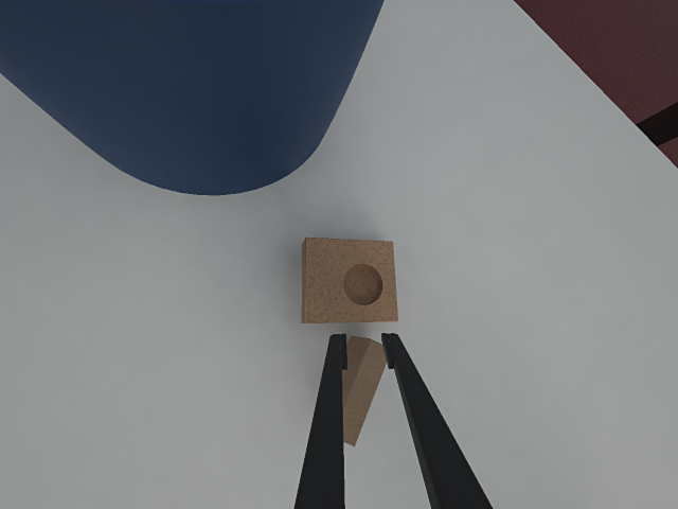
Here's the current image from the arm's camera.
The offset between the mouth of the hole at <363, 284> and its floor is 0.01 metres.
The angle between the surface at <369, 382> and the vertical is 90°.
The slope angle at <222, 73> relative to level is 89°.
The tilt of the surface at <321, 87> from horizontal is 88°.
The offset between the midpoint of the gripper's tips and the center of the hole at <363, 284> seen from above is 0.04 metres.
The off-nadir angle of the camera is 19°.
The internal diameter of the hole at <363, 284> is 0.03 metres.
